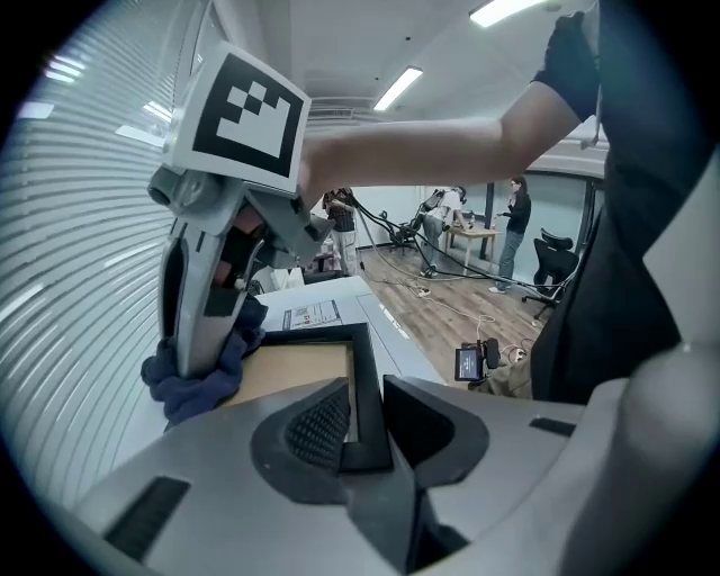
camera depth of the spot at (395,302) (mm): 2016
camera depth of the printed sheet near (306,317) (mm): 203
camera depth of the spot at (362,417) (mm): 101
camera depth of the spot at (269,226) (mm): 80
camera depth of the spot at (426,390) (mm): 75
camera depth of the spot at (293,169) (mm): 76
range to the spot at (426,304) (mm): 1901
